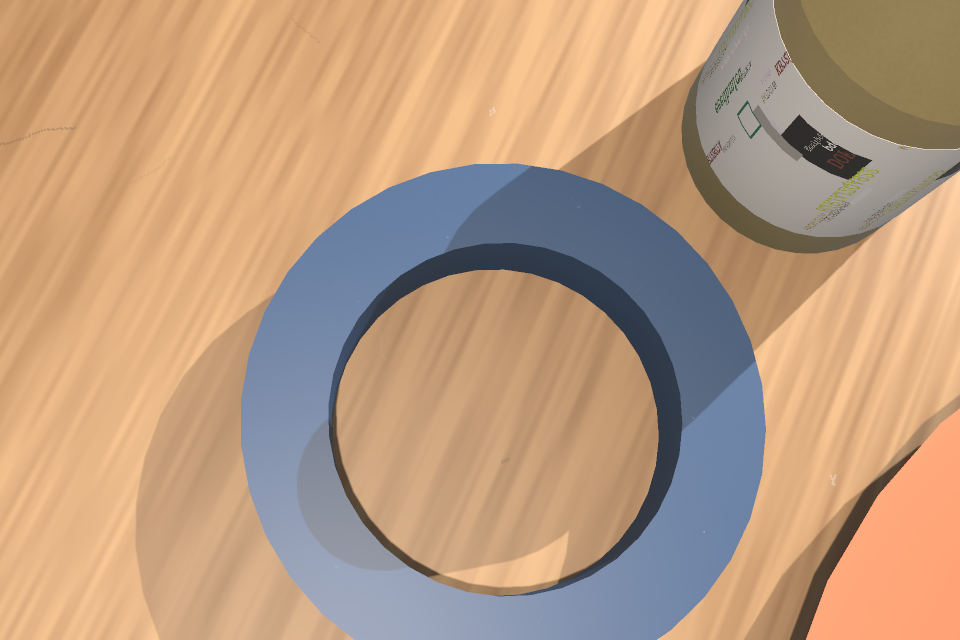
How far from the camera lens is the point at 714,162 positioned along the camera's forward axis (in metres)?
0.294

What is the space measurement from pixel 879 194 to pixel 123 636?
0.616 ft

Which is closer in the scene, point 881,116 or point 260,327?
point 881,116

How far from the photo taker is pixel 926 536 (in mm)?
282

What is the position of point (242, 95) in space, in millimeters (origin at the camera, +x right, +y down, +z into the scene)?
(-57, -54, 308)

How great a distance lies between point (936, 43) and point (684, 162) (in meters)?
0.102

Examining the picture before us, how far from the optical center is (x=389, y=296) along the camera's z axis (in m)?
0.288

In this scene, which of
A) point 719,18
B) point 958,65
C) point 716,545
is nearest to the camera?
point 958,65

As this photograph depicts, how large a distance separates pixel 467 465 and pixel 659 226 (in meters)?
0.070

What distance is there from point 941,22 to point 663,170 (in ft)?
0.346

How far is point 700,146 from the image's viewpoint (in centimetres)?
29.9

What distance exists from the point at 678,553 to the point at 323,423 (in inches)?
3.14

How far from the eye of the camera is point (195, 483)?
0.288 meters

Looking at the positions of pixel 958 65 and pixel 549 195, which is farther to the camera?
pixel 549 195

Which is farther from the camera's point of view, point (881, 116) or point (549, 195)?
point (549, 195)

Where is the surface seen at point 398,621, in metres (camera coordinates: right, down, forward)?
(-0.017, 0.062, 0.262)

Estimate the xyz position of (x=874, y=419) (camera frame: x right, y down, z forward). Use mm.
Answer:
(94, 24, 303)

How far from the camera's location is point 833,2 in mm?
223

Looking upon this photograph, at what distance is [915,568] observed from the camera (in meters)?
0.281

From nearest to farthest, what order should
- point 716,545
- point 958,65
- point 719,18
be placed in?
point 958,65 < point 716,545 < point 719,18

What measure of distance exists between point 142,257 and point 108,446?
1.75 inches

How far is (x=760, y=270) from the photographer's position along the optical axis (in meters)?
0.309

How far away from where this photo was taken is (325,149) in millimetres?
307
